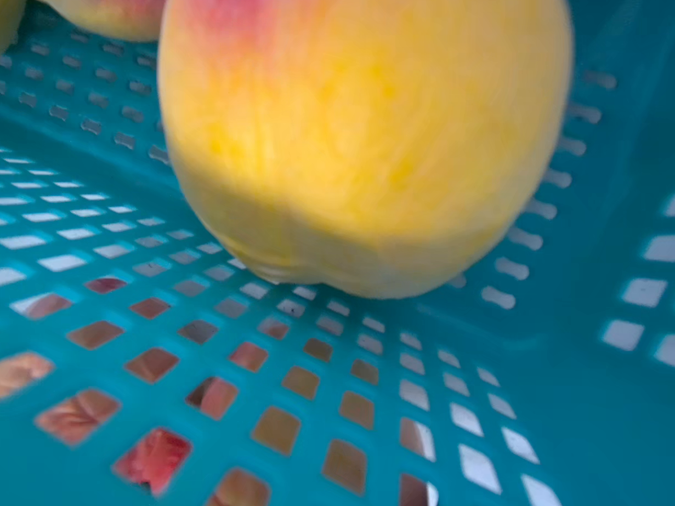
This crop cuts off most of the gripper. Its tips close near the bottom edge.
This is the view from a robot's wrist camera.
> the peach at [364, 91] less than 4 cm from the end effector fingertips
no
